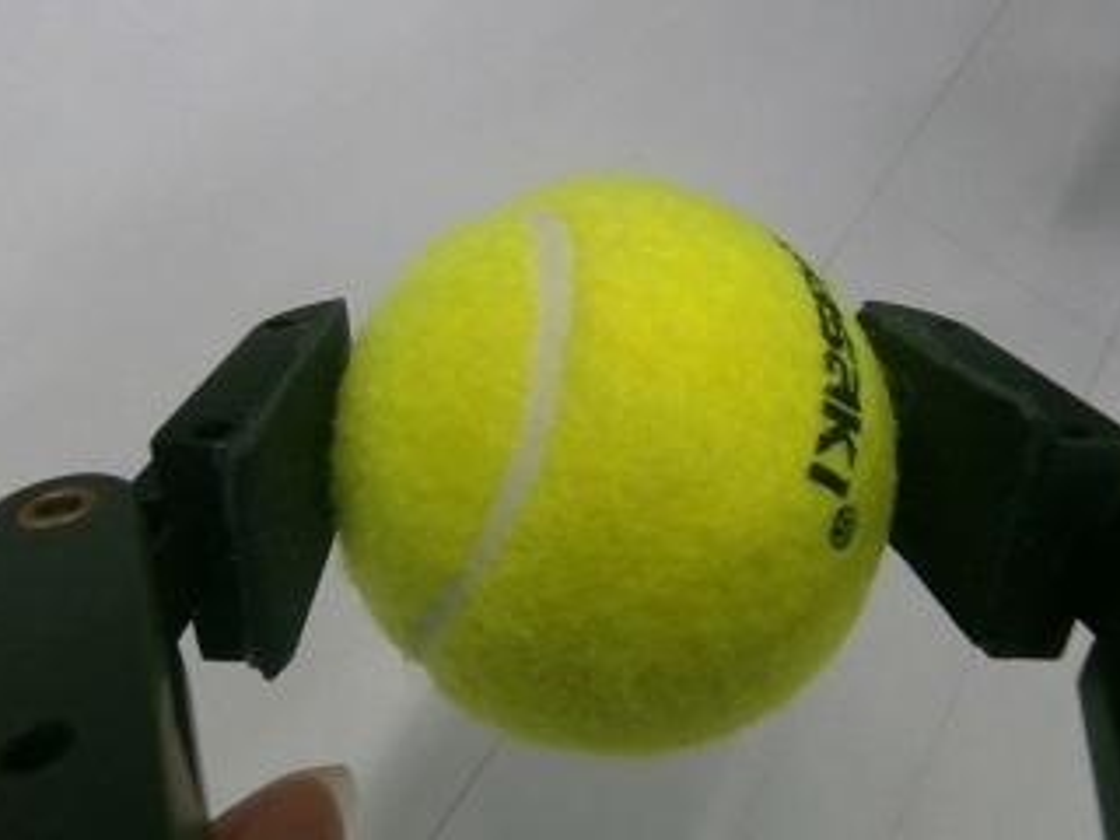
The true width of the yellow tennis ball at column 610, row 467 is 5 cm.
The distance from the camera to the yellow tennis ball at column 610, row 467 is 6 cm.
